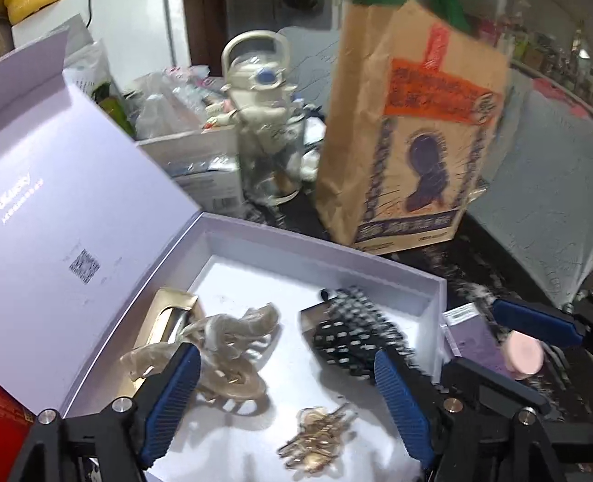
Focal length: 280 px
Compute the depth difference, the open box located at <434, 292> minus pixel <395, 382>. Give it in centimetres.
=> 12.5
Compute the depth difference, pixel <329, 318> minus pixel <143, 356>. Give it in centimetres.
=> 5.4
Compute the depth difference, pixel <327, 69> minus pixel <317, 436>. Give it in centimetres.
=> 45.1
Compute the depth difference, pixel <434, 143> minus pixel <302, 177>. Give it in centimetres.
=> -17.1
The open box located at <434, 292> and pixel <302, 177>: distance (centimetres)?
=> 23.8
